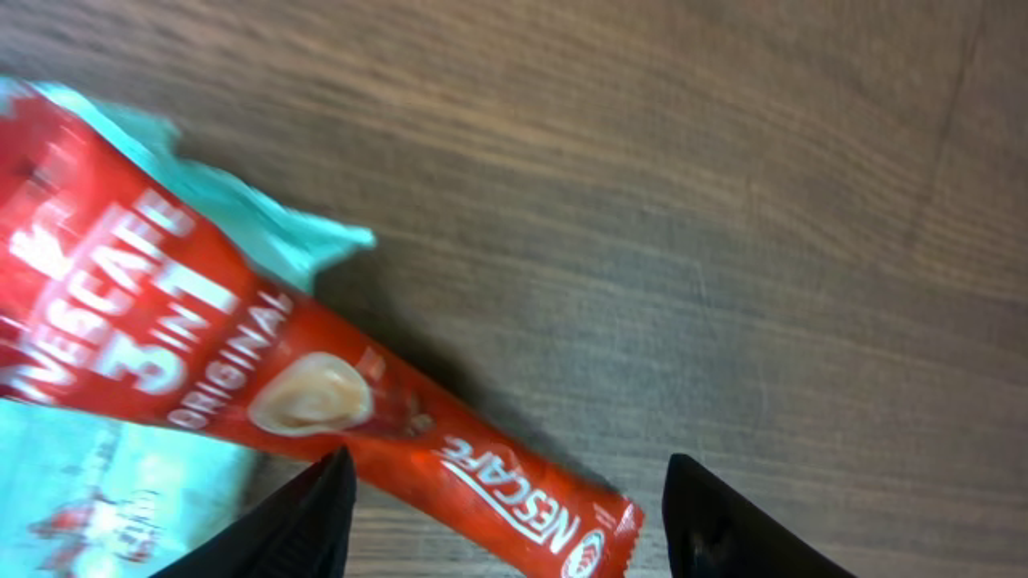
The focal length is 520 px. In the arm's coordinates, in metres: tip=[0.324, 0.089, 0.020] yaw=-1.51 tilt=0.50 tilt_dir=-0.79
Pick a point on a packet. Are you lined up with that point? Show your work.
Packet: pixel (177, 342)
Going straight down, the gripper lands at: (478, 443)
Error right in the image ≈ -0.050 m
Error up in the image ≈ 0.030 m
Image right, in the arm's axes = (cos(yaw), sin(yaw)) = (cos(-1.51), sin(-1.51)) = (0.061, -0.998)
Image up, in the arm's axes = (-sin(yaw), cos(yaw)) = (0.998, 0.061)
Move = error right * image right + error up * image up = -0.050 * (0.061, -0.998) + 0.030 * (0.998, 0.061) = (0.027, 0.052) m
Goal = tip + move = (0.324, 0.089) + (0.027, 0.052) = (0.351, 0.141) m
Length of the move = sqrt(0.027^2 + 0.052^2) = 0.059 m
Lined up (within 0.02 m)? 0.059 >= 0.02, so no
